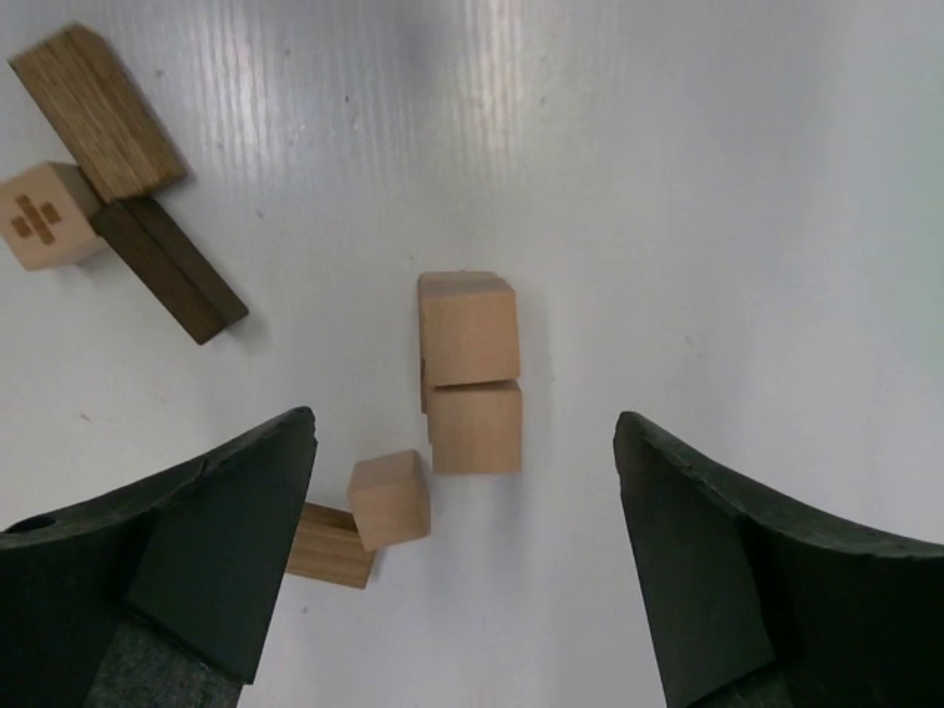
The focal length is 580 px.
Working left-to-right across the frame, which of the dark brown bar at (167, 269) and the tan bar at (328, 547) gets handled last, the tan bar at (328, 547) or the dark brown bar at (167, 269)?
the tan bar
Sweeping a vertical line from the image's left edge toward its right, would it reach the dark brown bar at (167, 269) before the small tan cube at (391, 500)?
yes
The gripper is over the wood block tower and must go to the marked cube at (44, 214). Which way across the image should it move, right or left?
left
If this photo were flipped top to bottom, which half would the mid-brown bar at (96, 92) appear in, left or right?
left
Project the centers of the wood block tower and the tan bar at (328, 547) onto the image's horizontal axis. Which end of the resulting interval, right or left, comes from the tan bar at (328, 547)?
left
